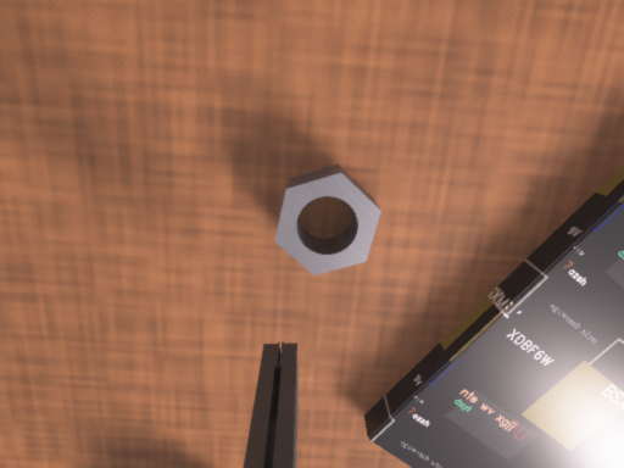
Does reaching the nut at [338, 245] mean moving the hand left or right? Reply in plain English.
The nut at [338, 245]? right.

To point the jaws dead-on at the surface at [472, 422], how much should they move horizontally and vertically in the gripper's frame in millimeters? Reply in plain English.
90 millimeters right and 54 millimeters down in the gripper's frame.

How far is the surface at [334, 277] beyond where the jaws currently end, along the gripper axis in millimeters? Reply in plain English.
46 millimeters.

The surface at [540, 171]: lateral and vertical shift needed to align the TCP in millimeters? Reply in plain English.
111 millimeters right and 66 millimeters up to line up with the surface at [540, 171].

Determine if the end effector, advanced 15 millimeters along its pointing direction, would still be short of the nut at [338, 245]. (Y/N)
Y

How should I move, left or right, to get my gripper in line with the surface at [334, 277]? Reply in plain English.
Right for the surface at [334, 277].

